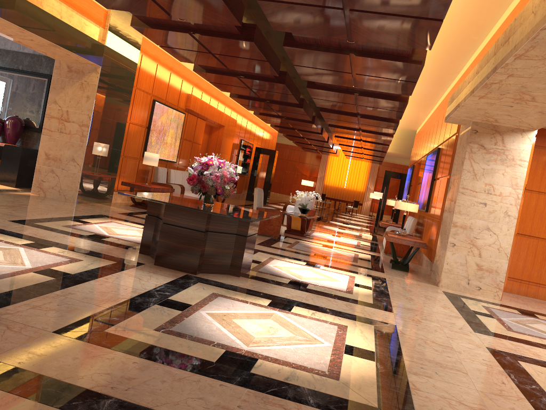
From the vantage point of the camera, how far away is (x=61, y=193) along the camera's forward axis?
9.39 metres

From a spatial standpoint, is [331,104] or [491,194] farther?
[331,104]

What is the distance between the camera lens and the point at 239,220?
5.61m

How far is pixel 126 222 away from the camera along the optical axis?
8162 mm

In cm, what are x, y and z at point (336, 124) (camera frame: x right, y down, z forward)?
(201, -195, 1505)

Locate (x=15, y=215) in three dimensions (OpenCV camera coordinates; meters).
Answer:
(-3.69, 0.43, 6.77)

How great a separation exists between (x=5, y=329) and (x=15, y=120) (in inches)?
348

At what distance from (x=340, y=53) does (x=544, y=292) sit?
556 cm

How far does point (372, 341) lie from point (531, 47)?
286cm

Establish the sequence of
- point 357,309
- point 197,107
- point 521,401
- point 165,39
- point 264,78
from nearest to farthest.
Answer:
point 521,401 → point 357,309 → point 165,39 → point 264,78 → point 197,107

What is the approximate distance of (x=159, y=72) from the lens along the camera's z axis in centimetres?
1176

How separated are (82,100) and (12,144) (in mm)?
2315

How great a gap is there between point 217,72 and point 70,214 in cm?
462

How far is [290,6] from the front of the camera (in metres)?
5.66

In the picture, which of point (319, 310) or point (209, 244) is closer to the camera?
point (319, 310)

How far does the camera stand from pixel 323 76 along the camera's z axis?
8888 millimetres

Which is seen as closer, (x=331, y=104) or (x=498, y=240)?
(x=498, y=240)

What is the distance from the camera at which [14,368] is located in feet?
8.09

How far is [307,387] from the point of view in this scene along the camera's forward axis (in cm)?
291

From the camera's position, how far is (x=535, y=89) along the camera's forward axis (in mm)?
5227

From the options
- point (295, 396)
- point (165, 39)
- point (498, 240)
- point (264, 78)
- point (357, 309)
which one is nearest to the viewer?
point (295, 396)

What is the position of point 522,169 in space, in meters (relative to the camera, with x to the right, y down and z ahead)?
(3.93, -0.26, 7.44)

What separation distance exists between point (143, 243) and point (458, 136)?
5913 millimetres
